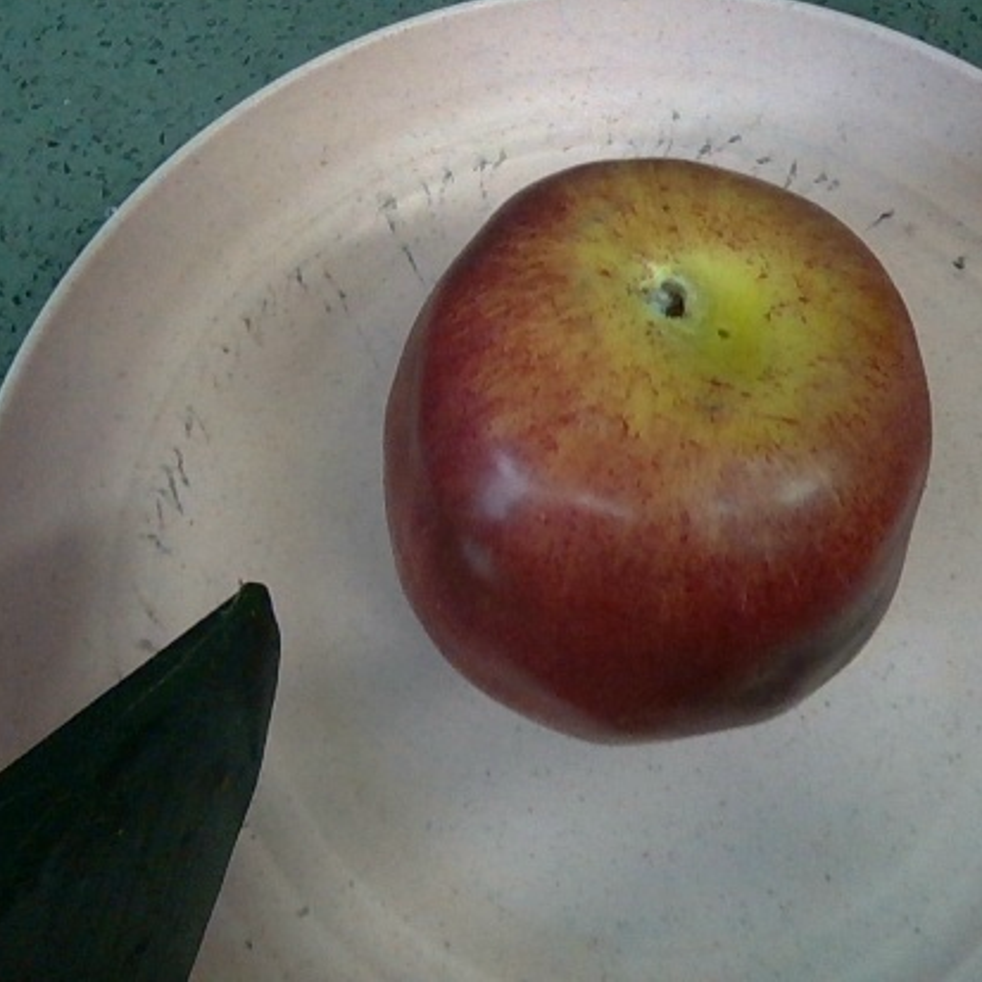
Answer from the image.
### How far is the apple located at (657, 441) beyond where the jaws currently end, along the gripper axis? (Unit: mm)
13 millimetres

